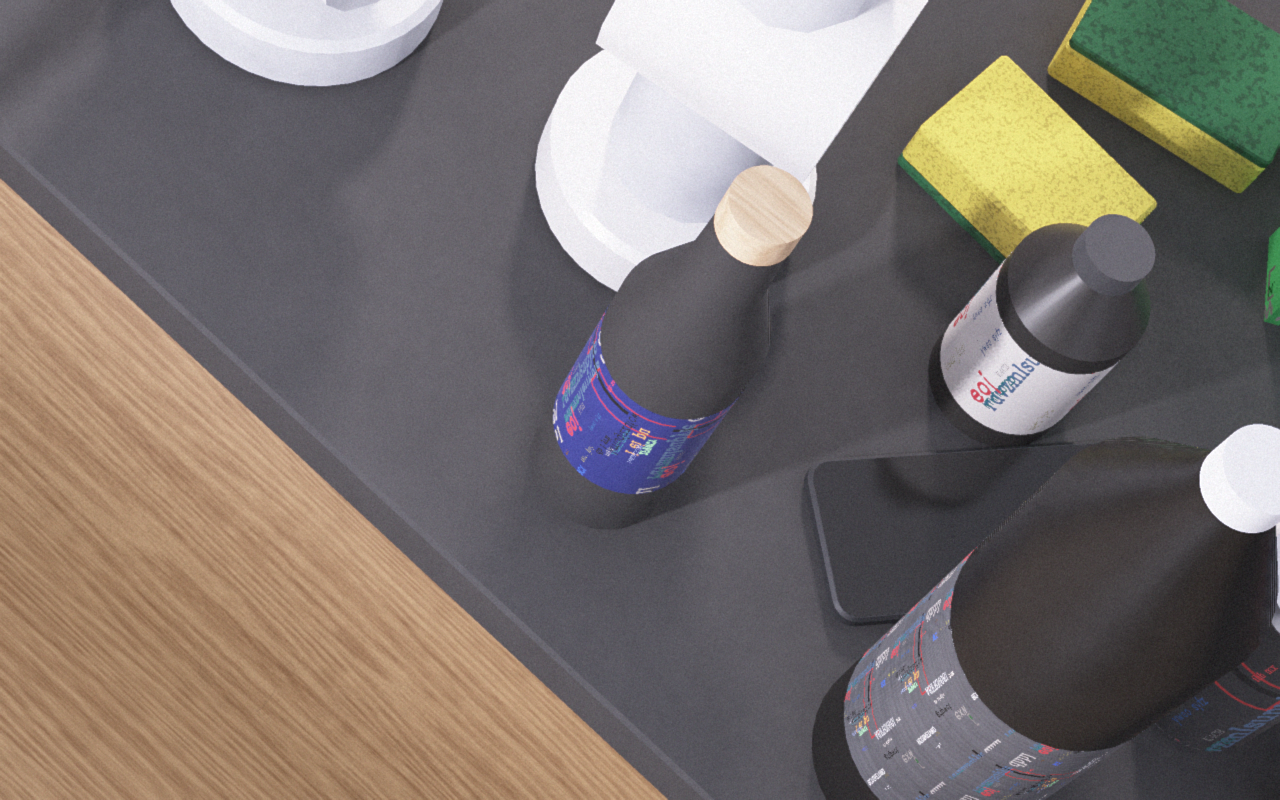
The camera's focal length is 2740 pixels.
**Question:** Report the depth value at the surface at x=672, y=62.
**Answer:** 1.044 metres

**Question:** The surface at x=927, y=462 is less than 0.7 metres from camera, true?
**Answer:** no

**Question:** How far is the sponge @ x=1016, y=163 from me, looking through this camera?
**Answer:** 1.209 metres

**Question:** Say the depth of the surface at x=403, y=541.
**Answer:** 1.115 metres

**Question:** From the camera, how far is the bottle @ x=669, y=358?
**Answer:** 0.989 metres

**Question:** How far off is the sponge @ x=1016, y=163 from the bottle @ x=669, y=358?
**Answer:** 0.284 metres

